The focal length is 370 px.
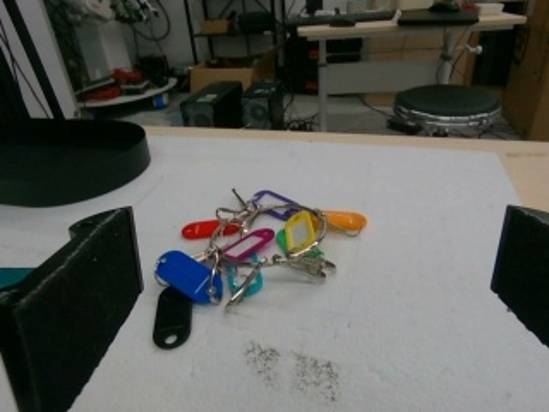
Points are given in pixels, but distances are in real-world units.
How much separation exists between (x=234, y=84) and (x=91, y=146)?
65.24 inches

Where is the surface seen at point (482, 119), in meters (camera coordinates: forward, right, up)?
(1.083, 0.610, 0.254)

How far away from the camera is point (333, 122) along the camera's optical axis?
2346 mm

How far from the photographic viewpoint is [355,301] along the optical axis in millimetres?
228

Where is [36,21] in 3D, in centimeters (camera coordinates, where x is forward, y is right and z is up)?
(210.7, -135.0, 104.9)

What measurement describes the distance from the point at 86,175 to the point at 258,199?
16.2 centimetres

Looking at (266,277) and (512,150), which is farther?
(512,150)

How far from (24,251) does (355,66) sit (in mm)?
2129

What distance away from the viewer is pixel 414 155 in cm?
39.1

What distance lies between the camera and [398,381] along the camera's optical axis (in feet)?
0.600

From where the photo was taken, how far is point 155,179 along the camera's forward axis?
0.385 metres

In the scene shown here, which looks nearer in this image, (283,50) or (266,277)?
(266,277)

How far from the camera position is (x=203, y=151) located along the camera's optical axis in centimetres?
43.7

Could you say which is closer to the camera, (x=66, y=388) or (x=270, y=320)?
(x=66, y=388)

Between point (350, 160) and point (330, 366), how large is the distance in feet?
0.796

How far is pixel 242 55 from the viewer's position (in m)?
3.197

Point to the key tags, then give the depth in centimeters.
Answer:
(253,246), 26.8 centimeters

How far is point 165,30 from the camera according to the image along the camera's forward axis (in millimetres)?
3188
